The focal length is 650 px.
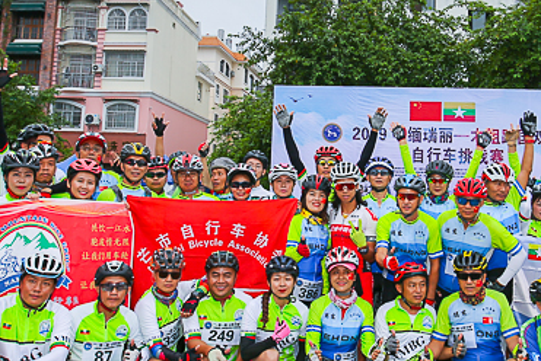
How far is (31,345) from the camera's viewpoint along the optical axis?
16.4 ft

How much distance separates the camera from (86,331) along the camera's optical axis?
5356 millimetres

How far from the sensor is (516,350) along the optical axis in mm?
5133

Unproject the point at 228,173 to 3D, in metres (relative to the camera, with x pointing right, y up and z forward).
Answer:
(-0.47, 0.09, 7.65)

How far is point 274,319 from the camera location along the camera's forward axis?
225 inches

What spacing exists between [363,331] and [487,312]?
1068mm

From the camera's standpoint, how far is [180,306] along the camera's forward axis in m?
5.85

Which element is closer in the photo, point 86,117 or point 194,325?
point 194,325

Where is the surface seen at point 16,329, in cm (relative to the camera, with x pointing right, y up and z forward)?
(-181, -107, 502)

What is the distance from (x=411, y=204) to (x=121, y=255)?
9.06ft

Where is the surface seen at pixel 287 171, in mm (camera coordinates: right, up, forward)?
(206, 111, 6924)

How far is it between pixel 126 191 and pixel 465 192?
382 cm

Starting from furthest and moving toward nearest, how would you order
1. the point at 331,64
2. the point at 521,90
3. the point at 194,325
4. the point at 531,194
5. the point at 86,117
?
the point at 86,117
the point at 331,64
the point at 521,90
the point at 531,194
the point at 194,325

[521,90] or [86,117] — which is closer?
[521,90]

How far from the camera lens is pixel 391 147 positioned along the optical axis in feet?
38.3

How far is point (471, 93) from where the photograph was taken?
1151cm

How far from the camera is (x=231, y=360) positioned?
5674 millimetres

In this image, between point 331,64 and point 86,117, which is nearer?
point 331,64

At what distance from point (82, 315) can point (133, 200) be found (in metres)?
1.61

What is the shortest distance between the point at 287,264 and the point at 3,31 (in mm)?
38673

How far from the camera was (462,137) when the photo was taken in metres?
11.4

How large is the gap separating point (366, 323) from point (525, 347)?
1.32 meters

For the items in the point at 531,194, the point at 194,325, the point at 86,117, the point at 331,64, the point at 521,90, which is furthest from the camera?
the point at 86,117
